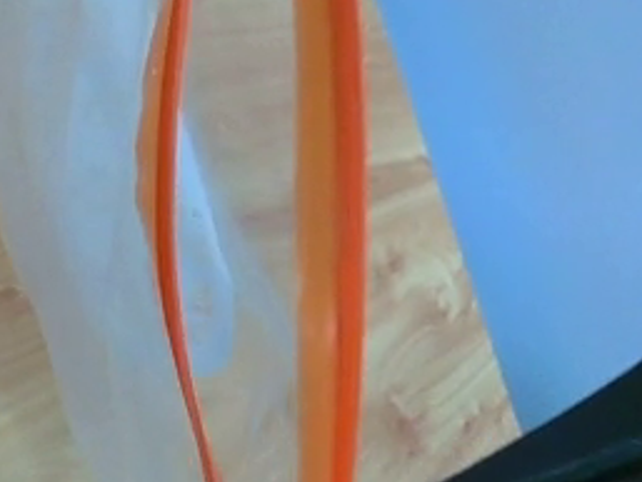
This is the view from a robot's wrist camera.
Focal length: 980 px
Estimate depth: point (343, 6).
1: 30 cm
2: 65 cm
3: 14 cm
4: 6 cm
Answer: 3
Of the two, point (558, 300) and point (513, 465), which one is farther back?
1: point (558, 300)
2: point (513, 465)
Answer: 1
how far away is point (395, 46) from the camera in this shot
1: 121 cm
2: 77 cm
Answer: 2
